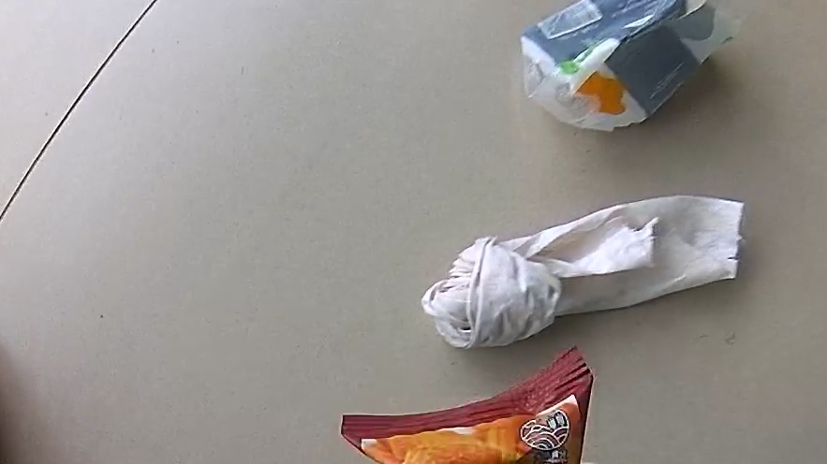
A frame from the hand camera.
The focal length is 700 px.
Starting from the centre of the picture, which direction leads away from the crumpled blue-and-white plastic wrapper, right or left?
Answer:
left
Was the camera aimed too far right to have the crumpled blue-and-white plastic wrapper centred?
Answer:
no
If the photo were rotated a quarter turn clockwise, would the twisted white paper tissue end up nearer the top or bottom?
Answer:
bottom
